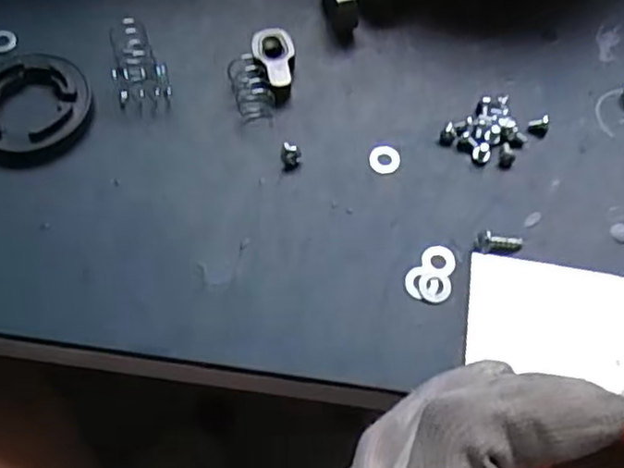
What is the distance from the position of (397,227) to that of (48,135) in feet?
0.45

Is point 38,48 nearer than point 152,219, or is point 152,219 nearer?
point 152,219

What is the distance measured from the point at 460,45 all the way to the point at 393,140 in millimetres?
61

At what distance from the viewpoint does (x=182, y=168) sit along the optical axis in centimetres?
26.9

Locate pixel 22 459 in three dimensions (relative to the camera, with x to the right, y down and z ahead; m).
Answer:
(-0.122, 0.095, 0.293)

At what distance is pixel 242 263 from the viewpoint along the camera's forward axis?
25.0cm

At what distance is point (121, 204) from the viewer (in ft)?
0.85

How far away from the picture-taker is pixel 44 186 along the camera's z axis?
0.862 feet

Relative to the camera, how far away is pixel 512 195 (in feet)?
0.86

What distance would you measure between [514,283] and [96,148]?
16.7cm

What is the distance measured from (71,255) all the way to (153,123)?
0.210 ft

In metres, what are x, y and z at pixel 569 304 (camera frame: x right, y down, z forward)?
(0.091, 0.025, 0.238)

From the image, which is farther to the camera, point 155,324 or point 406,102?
point 406,102

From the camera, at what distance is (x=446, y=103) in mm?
283

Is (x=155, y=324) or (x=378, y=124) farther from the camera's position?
(x=378, y=124)

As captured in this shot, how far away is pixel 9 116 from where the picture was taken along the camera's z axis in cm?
26.7

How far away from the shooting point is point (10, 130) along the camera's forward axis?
26.5 centimetres

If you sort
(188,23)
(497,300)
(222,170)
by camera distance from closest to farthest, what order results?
(497,300) → (222,170) → (188,23)

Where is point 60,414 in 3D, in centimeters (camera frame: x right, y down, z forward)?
(-11.5, 8.3, 31.7)

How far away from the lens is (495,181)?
0.27 meters

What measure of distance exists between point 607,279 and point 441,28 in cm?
13.2

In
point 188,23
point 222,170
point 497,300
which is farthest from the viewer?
point 188,23
